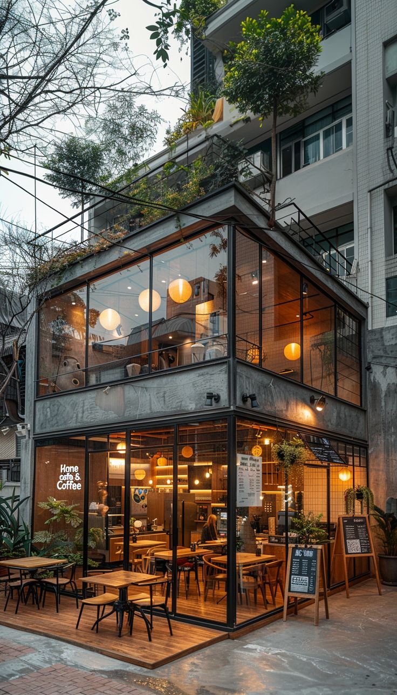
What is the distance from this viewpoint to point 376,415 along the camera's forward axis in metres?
14.3

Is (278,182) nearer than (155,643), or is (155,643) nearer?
(155,643)

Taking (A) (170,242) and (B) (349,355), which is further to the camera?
(B) (349,355)

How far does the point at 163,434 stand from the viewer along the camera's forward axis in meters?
9.69

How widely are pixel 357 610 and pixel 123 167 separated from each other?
13.2 metres

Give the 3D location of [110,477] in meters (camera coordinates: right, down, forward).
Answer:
(-1.58, 2.35, 10.38)

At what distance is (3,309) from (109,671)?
36.9 feet

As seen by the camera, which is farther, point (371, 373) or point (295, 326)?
point (371, 373)

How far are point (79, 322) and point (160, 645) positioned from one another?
261 inches

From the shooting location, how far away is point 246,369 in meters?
9.14

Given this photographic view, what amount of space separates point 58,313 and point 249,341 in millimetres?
5123

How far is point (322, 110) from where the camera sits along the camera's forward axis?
18.0 meters

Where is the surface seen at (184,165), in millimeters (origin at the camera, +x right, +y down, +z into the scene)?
(-278, -3674, 11656)

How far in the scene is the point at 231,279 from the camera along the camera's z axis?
912cm

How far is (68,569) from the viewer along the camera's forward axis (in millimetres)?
11078

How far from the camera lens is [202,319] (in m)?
9.52

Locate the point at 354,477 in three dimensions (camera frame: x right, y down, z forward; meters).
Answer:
(3.54, 2.96, 13.09)

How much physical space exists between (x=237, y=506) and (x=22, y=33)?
6.59 metres

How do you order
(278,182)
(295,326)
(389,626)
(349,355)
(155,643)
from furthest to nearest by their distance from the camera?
(278,182) → (349,355) → (295,326) → (389,626) → (155,643)

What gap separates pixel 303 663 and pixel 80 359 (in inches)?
279

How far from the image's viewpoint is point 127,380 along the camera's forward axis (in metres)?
10.4

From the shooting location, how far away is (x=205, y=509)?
8.91m

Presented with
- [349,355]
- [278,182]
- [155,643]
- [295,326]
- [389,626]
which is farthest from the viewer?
[278,182]
